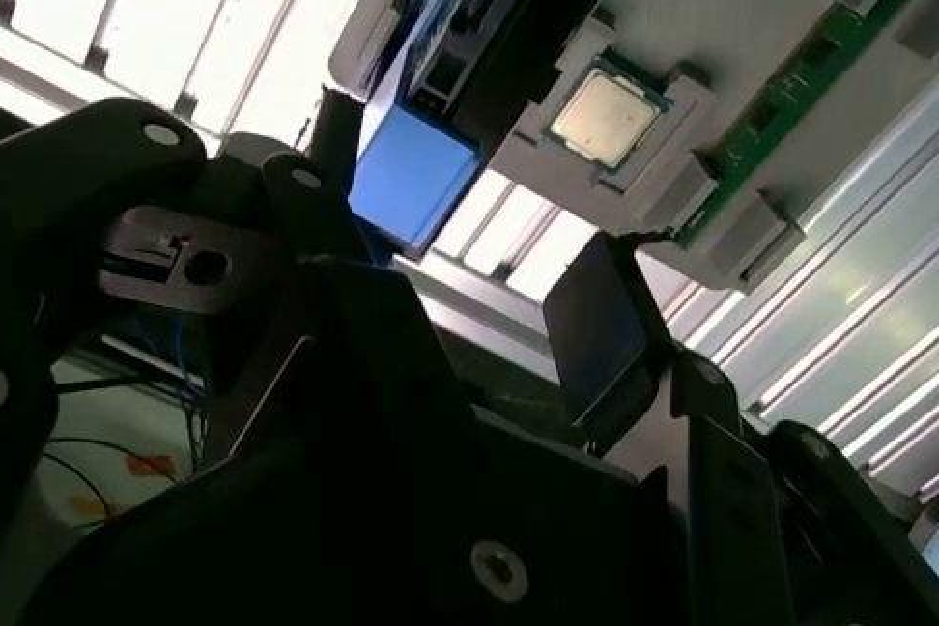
the processor chip - width = 3.3 centimetres
depth to the processor chip = 29.4 centimetres
